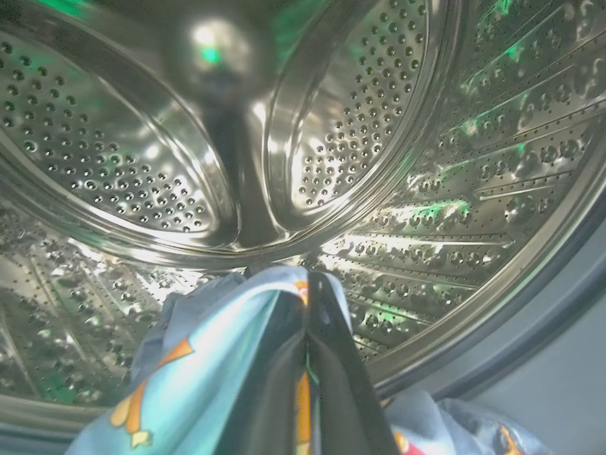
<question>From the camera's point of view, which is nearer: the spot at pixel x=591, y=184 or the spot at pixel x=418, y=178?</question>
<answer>spot at pixel x=591, y=184</answer>
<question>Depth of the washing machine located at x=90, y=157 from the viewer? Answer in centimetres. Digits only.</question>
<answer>36.8</answer>
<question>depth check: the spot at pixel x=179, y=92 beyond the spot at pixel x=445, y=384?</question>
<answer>yes</answer>
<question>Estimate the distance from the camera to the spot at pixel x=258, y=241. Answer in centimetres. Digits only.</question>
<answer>47.9</answer>
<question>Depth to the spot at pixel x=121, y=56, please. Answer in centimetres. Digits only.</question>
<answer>30.7</answer>
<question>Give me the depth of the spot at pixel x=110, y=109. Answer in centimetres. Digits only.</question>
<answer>34.0</answer>
